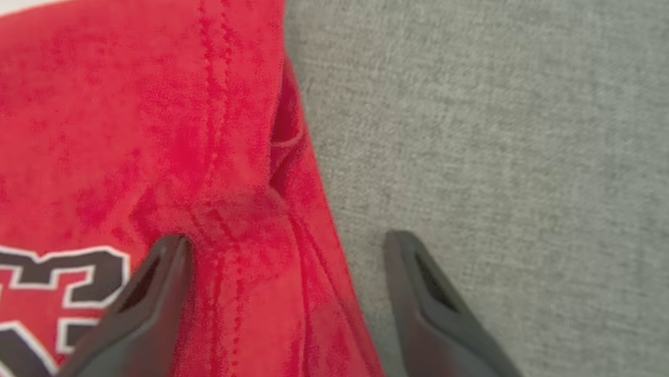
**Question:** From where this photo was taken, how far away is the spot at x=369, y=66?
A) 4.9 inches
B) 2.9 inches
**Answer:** A

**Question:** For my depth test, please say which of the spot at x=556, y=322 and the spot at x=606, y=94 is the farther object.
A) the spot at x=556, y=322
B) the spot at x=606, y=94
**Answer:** B

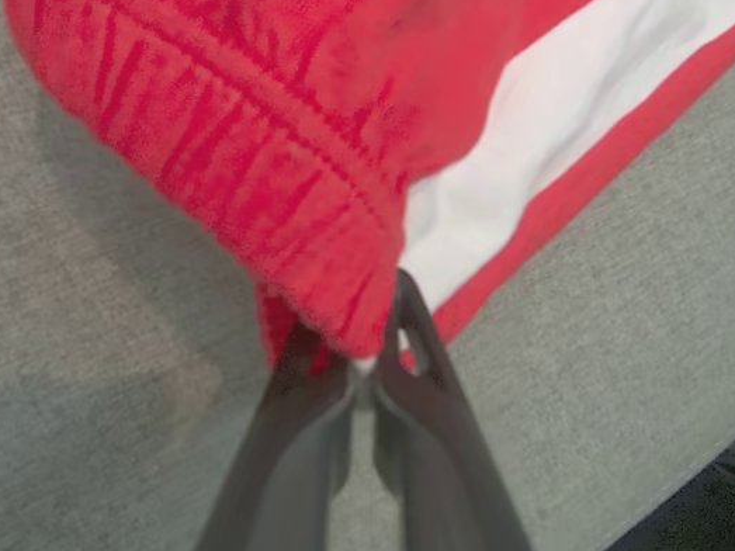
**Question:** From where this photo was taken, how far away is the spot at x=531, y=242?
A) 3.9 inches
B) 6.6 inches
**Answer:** B

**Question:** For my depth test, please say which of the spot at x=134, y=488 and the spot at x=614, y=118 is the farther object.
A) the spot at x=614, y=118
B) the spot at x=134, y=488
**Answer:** A

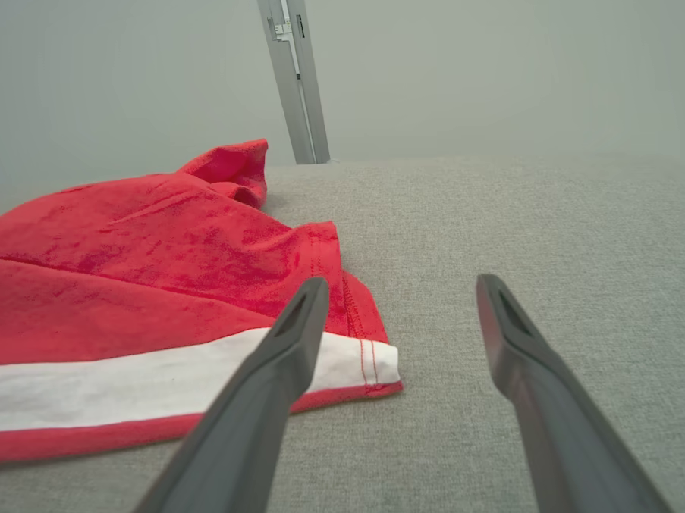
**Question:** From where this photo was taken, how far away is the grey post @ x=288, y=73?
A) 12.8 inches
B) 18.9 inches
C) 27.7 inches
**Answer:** C

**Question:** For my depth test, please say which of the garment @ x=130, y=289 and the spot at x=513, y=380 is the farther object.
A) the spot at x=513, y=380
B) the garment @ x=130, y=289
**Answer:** B

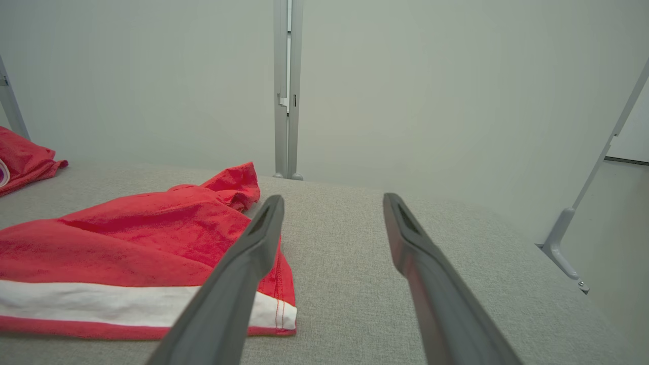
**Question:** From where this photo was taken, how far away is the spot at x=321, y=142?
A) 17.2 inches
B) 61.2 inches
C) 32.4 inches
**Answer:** C

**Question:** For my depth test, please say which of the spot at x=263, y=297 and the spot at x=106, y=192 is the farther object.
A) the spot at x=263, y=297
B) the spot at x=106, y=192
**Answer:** B

